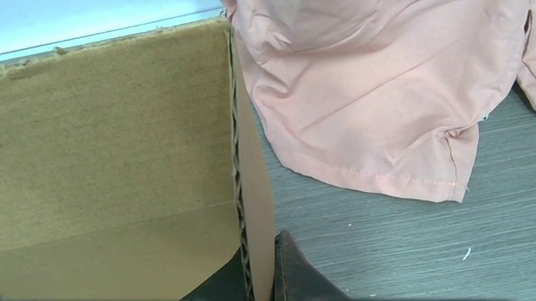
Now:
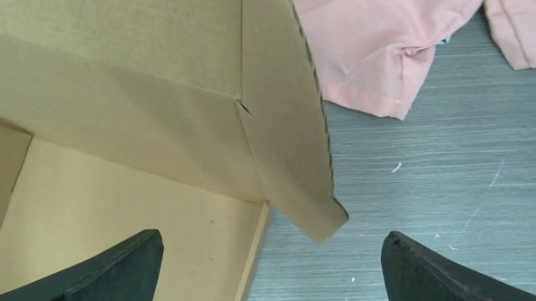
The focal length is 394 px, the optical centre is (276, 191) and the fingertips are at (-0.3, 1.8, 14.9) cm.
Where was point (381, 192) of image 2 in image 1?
[456, 283]
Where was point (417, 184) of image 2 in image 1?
[494, 269]
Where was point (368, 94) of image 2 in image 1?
[421, 181]
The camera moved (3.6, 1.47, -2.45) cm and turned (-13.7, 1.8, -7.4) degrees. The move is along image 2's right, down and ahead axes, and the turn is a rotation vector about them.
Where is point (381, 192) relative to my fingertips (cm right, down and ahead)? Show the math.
Same point in image 1: (456, 283)
Lens distortion: small
Without the rotation = (456, 283) rotated by (13.7, -1.8, 7.4) degrees = (429, 207)
Shift in x = 429 − 381 = 48 px
Pixels from centre = 429 − 276 = 153 px
Depth = (focal length × move right − pixels from centre × move ahead) ÷ shift = (394 × 3.6 − 153 × (-2.45)) ÷ 48 = (1418.4 − (-374.85)) ÷ 48 = 1793.25 ÷ 48 = 37.4 cm
Right of the camera = (x − centre x) × depth ÷ focal length = (381 − 276) × 37.4 ÷ 394 = 10.0 cm
Down from the camera = (y − centre y) × depth ÷ focal length = (192 − 191) × 37.4 ÷ 394 = 0.1 cm
From the fingertips = (right, down, depth) − fingertips = (10.0, 0.1, 37.4) − (-0.3, 1.8, 14.9) = (10.3, -1.7, 22.5) cm
Between the fingers? no
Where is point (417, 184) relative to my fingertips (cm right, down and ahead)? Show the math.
Same point in image 1: (494, 269)
Lens distortion: small
Without the rotation = (494, 269) rotated by (13.7, -1.8, 7.4) degrees = (467, 199)
Shift in x = 467 − 417 = 50 px
Pixels from centre = 467 − 276 = 191 px
Depth = (focal length × move right − pixels from centre × move ahead) ÷ shift = (394 × 3.6 − 191 × (-2.45)) ÷ 50 = (1418.4 − (-467.95)) ÷ 50 = 1886.35 ÷ 50 = 37.7 cm
Right of the camera = (x − centre x) × depth ÷ focal length = (417 − 276) × 37.7 ÷ 394 = 13.5 cm
Down from the camera = (y − centre y) × depth ÷ focal length = (184 − 191) × 37.7 ÷ 394 = -0.7 cm
From the fingertips = (right, down, depth) − fingertips = (13.5, -0.7, 37.7) − (-0.3, 1.8, 14.9) = (13.8, -2.5, 22.8) cm
Between the fingers? no
